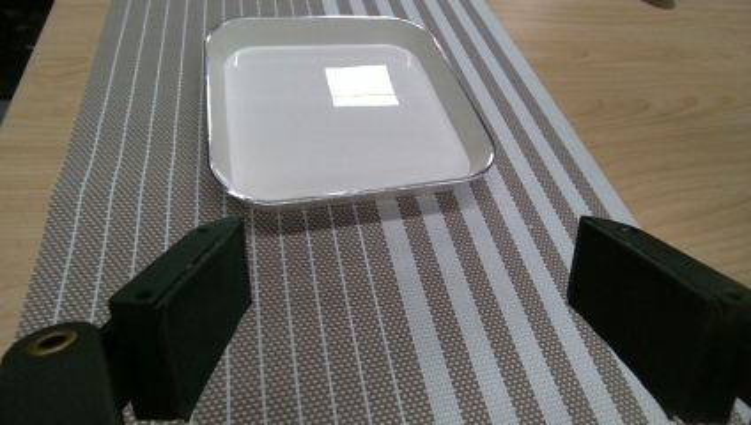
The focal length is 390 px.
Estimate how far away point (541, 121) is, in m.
0.263
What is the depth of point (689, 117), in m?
0.293
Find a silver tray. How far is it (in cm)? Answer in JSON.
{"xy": [346, 123], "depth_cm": 23.2}
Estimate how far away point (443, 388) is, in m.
0.156
